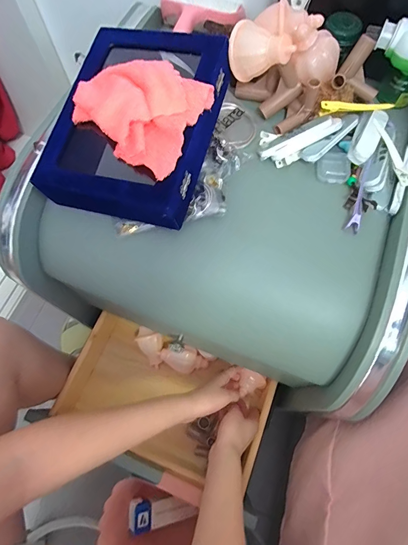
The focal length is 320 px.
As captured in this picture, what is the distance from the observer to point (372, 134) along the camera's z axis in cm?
35.6

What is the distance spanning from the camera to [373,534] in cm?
30.7

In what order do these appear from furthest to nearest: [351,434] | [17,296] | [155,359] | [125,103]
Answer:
1. [17,296]
2. [155,359]
3. [351,434]
4. [125,103]

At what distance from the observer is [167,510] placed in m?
0.518

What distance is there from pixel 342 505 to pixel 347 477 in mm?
29

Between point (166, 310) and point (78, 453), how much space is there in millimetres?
203

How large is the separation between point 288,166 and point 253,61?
0.380 ft

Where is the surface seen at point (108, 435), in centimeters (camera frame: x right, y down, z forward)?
(-10.1, 17.3, 34.3)

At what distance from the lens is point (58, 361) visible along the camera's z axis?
1.713 feet

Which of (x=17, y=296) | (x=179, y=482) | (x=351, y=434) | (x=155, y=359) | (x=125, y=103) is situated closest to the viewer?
(x=125, y=103)

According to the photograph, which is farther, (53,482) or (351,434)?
(351,434)

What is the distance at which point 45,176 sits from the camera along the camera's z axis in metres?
0.328

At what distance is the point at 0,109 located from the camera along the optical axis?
2.451 ft

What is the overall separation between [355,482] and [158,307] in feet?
1.032

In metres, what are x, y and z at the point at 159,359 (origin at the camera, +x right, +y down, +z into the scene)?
(-0.082, 0.158, 0.585)

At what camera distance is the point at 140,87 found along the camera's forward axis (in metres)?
0.310

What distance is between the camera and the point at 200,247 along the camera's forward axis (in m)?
0.423

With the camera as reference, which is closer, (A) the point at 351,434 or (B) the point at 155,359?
(A) the point at 351,434

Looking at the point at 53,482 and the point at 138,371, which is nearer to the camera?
the point at 53,482

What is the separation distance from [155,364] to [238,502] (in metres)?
0.292

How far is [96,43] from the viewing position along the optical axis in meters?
0.360

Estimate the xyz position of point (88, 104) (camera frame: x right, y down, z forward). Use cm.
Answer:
(-11.2, -16.4, 31.4)

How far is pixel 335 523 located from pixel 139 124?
46.5 cm
